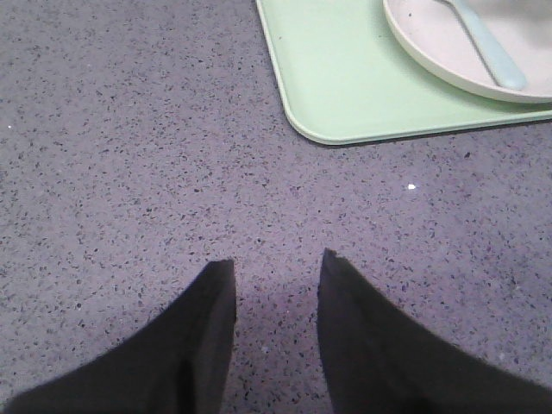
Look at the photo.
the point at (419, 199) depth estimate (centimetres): 28.2
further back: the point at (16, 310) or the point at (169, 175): point at (169, 175)
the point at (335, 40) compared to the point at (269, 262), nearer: point at (269, 262)
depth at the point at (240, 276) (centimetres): 24.7
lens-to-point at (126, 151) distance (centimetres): 28.6
